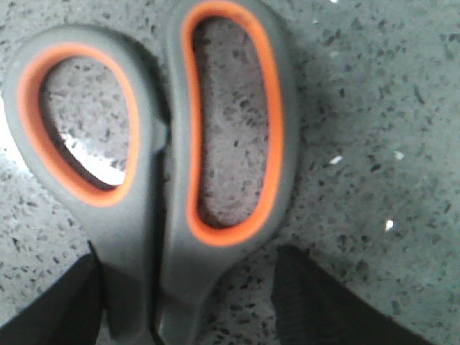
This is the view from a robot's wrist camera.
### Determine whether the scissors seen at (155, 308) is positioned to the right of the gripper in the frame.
no

